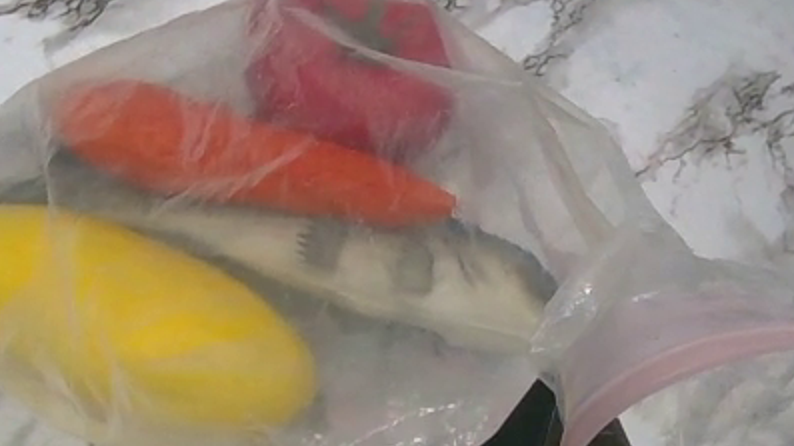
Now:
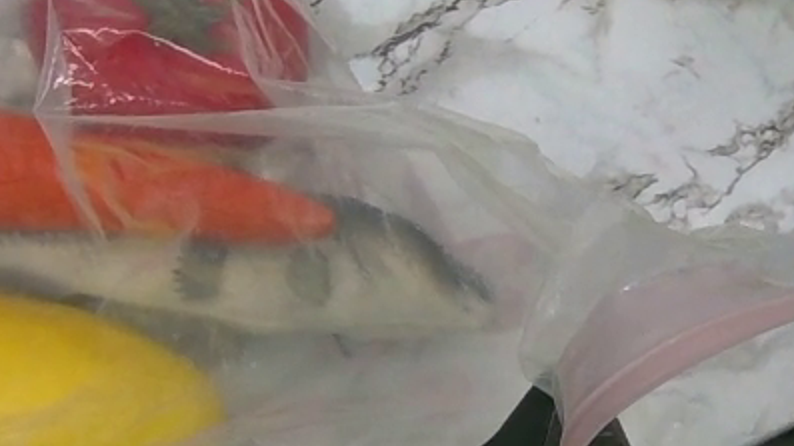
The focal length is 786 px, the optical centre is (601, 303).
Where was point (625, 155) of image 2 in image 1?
[749, 57]
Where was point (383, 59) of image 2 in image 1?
out of view
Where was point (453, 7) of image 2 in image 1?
out of view
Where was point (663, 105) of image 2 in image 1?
[770, 16]
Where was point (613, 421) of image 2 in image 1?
on the gripper
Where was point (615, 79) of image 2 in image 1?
out of view
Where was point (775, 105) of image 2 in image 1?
out of view
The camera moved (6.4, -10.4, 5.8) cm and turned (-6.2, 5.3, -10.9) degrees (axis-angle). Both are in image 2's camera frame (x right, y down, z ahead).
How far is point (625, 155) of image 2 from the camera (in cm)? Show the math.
In image 1: (749, 57)
Lens distortion: small
Without the rotation = (749, 57) rotated by (6.2, -5.3, 10.9) degrees = (732, -8)
Shift in y = -8 - 155 = -163 px
Pixels from centre = -8 - 303 = -311 px
Depth = (focal length · move down - pixels from centre · move ahead) / shift = (786 · (-10.4) - (-311) · 5.8) / (-163) = (-8174.4 - (-1803.8)) / (-163) = -6370.6 / (-163) = 39.1 cm
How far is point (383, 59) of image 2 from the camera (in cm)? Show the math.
In image 1: out of view, so can't triangulate
Depth by eye ≈ 32.6 cm
